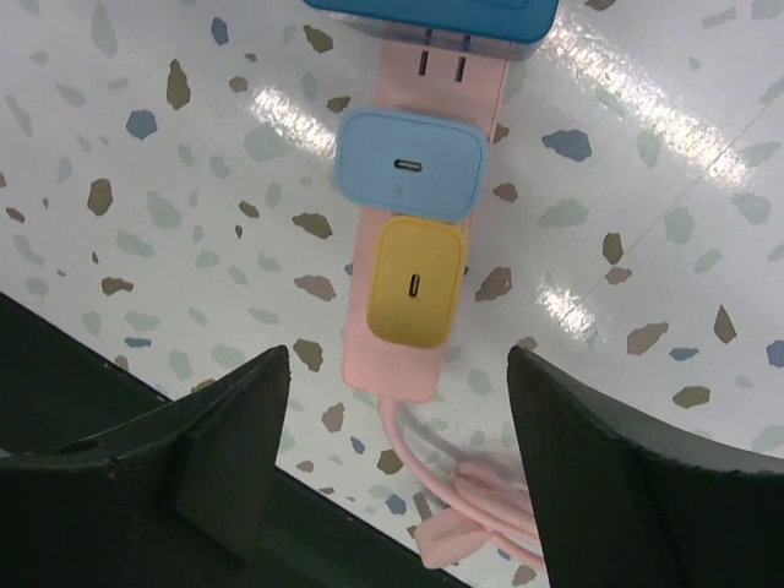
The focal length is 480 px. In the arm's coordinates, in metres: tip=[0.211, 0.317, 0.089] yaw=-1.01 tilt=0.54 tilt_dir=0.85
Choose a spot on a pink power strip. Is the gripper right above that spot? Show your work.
Pink power strip: at (398, 368)
Going straight down, the gripper lands at: (402, 346)
Offset right in the picture ≈ -0.009 m
Offset up in the picture ≈ -0.033 m
Picture right, in the arm's axes = (cos(yaw), sin(yaw)) = (cos(-1.01), sin(-1.01)) = (0.532, -0.847)
Picture up, in the arm's axes = (-sin(yaw), cos(yaw)) = (0.847, 0.532)
Move = offset right × picture right + offset up × picture up = -0.009 × (0.532, -0.847) + (-0.033) × (0.847, 0.532) = (-0.033, -0.010) m
Target = tip + move = (0.211, 0.317) + (-0.033, -0.010) = (0.178, 0.307) m
Distance to move = √((-0.033)² + (-0.010)²) = 0.034 m
Lined up (within 0.02 m)? 0.034 ≥ 0.02, so no
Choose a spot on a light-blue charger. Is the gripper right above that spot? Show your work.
Light-blue charger: at (410, 165)
Going straight down, the gripper lands at: (402, 346)
Offset right in the picture ≈ 0.002 m
Offset up in the picture ≈ 0.056 m
Picture right, in the arm's axes = (cos(yaw), sin(yaw)) = (cos(-1.01), sin(-1.01)) = (0.532, -0.847)
Picture up, in the arm's axes = (-sin(yaw), cos(yaw)) = (0.847, 0.532)
Move = offset right × picture right + offset up × picture up = 0.002 × (0.532, -0.847) + 0.056 × (0.847, 0.532) = (0.048, 0.028) m
Target = tip + move = (0.211, 0.317) + (0.048, 0.028) = (0.259, 0.345) m
Distance to move = √(0.048² + 0.028²) = 0.056 m
Lined up (within 0.02 m)? 0.056 ≥ 0.02, so no
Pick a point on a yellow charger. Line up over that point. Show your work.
Yellow charger: at (419, 282)
Going straight down, the gripper lands at: (402, 346)
Offset right in the picture ≈ 0.005 m
Offset up in the picture ≈ 0.023 m
Picture right, in the arm's axes = (cos(yaw), sin(yaw)) = (cos(-1.01), sin(-1.01)) = (0.532, -0.847)
Picture up, in the arm's axes = (-sin(yaw), cos(yaw)) = (0.847, 0.532)
Move = offset right × picture right + offset up × picture up = 0.005 × (0.532, -0.847) + 0.023 × (0.847, 0.532) = (0.022, 0.008) m
Target = tip + move = (0.211, 0.317) + (0.022, 0.008) = (0.233, 0.325) m
Distance to move = √(0.022² + 0.008²) = 0.023 m
Lined up to begin with (within 0.02 m)? 0.023 ≥ 0.02, so no
